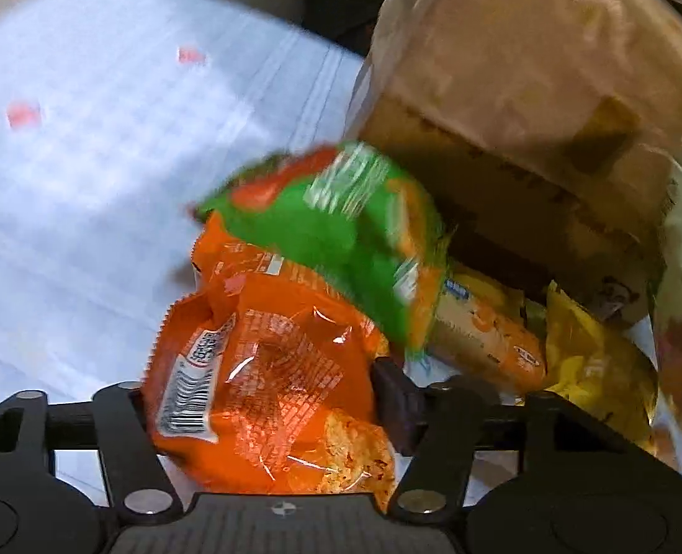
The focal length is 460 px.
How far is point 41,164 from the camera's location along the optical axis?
0.737 feet

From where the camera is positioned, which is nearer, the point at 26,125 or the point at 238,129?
the point at 26,125

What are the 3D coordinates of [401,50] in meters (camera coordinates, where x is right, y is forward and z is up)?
(0.028, 0.183, 0.098)

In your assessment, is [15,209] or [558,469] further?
[15,209]

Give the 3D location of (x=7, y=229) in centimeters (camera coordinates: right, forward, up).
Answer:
(-17.4, 19.5, 2.2)

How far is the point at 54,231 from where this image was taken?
0.208 m

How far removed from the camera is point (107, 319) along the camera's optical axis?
19.8cm

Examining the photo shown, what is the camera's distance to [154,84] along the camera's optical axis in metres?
0.305

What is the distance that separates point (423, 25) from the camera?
17.1 centimetres

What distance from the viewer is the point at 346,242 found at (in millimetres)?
186

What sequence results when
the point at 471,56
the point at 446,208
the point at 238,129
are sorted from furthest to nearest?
the point at 238,129 > the point at 446,208 > the point at 471,56

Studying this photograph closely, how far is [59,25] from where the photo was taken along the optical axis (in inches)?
11.81

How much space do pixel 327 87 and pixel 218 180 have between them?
0.177 metres

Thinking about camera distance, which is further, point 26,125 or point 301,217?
point 26,125

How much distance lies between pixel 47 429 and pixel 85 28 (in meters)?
0.375

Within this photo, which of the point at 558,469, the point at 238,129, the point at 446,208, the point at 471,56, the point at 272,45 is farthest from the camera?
the point at 272,45

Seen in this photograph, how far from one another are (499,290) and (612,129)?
110mm

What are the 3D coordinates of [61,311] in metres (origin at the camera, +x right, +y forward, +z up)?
(-0.131, 0.189, -0.018)

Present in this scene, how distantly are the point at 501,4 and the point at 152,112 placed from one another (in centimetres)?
23.7

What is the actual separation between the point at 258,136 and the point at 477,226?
0.172m

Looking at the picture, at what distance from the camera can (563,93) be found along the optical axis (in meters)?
0.168

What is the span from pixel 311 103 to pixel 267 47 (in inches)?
3.61

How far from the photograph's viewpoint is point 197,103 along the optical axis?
0.311 m
